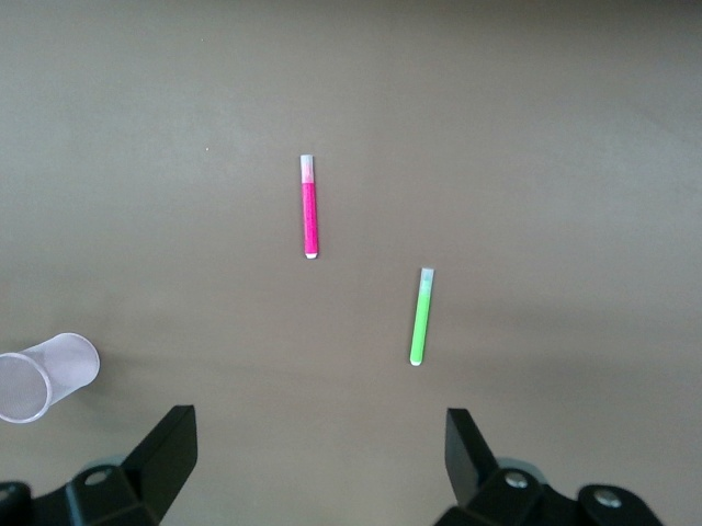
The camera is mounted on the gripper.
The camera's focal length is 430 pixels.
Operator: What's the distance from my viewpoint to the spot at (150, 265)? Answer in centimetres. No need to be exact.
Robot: 58
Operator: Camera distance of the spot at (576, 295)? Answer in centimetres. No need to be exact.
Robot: 55
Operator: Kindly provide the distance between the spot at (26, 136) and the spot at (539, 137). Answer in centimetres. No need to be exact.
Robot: 68
